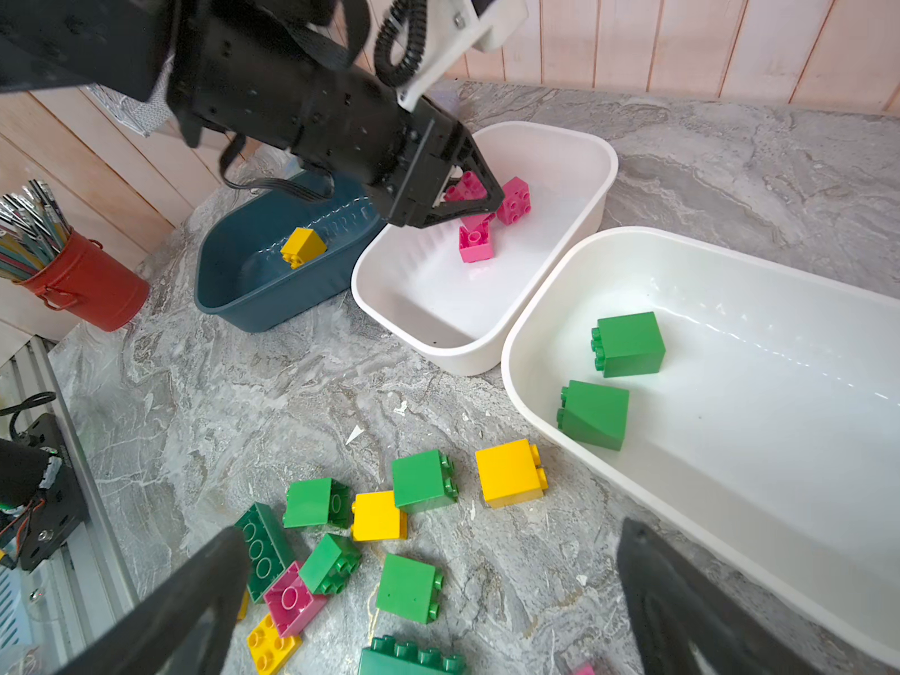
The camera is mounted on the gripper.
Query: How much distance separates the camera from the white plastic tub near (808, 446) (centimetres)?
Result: 23.4cm
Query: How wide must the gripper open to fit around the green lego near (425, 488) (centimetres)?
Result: 4.5cm
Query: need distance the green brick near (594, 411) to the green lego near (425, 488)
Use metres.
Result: 0.128m
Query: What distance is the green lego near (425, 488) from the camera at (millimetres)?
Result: 270mm
